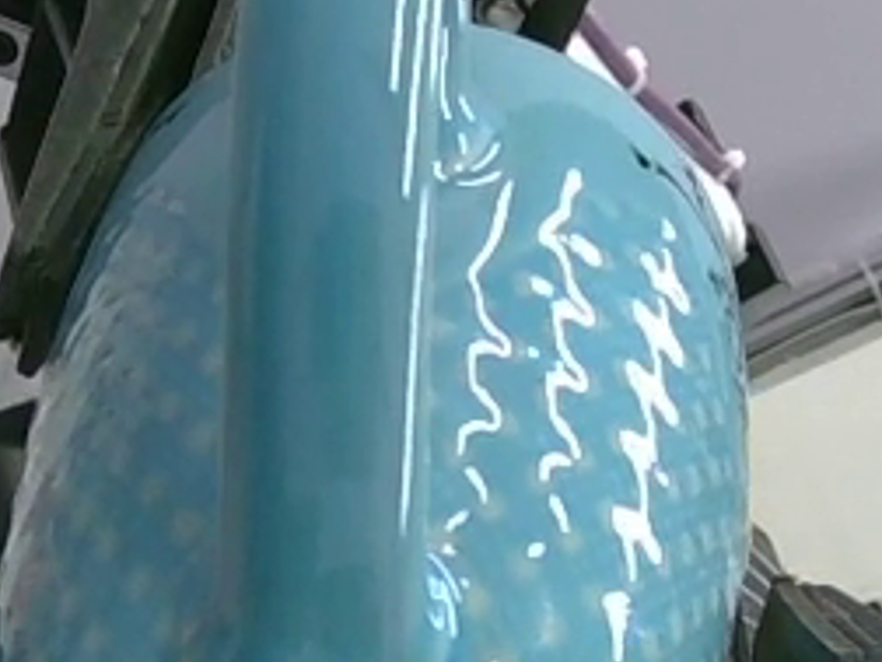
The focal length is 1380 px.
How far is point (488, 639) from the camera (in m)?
0.104
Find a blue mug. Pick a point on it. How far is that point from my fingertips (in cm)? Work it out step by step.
Where the fingertips would meet: pixel (393, 611), depth ≈ 14.9 cm
Blue mug: pixel (379, 541), depth ≈ 9.6 cm
Ahead = object depth − fingertip depth = 9.6 − 14.9 = -5.3 cm
Right of the fingertips ≈ 0.1 cm
Down from the fingertips ≈ -1.2 cm
Total distance = √(ahead² + right² + down²) = √((-5.3)² + 0.1² + (-1.2)²) = 5.4 cm
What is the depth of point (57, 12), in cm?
20.4
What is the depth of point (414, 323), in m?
0.098
